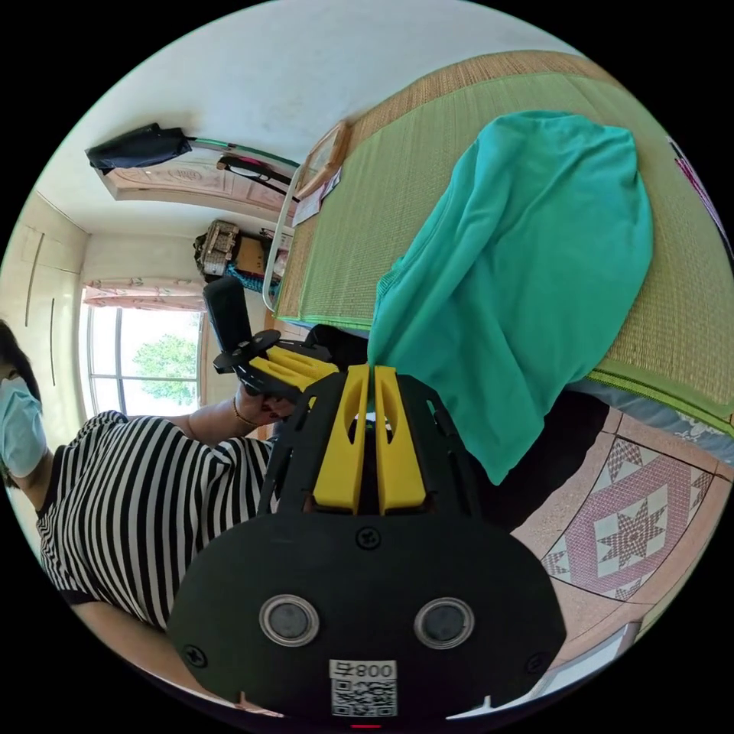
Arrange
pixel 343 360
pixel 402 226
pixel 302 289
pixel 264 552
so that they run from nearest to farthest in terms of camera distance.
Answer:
pixel 264 552
pixel 402 226
pixel 343 360
pixel 302 289

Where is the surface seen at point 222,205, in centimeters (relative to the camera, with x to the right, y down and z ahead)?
(-154.3, -177.3, 152.3)

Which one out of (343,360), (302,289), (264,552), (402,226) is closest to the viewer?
(264,552)

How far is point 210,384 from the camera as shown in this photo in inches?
122.22

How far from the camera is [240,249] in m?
2.170

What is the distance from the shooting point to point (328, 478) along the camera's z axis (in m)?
0.065

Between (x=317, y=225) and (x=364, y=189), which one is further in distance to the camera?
(x=317, y=225)

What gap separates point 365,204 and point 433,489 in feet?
2.524

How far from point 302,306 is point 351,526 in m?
0.942

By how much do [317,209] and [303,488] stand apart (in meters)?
1.141

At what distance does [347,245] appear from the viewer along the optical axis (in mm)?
635

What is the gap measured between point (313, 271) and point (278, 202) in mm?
1768

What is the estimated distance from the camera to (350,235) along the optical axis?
0.625 metres

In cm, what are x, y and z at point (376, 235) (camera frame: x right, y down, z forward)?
(2.2, -38.6, 52.8)

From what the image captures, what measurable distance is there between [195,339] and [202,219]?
1.873 m

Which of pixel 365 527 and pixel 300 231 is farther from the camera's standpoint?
pixel 300 231

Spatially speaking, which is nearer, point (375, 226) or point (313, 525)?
point (313, 525)

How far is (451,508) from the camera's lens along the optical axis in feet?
0.181

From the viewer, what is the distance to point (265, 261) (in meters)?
2.379

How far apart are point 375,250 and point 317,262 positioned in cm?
36.9

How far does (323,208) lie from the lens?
805 millimetres

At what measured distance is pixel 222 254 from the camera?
1943mm

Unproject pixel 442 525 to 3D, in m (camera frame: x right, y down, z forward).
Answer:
(0.020, 0.041, 0.047)
